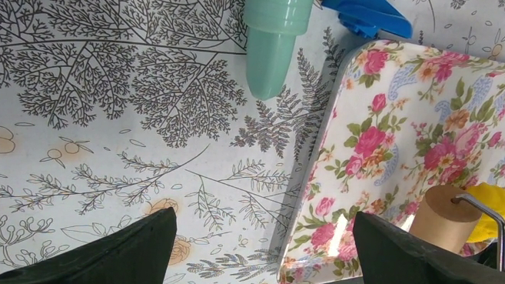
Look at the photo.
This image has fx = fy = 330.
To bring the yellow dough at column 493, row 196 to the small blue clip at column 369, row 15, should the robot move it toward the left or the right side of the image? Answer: Left.
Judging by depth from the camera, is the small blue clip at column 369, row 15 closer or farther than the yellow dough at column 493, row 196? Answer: Closer.
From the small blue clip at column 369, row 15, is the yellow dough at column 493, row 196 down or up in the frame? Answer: Down.
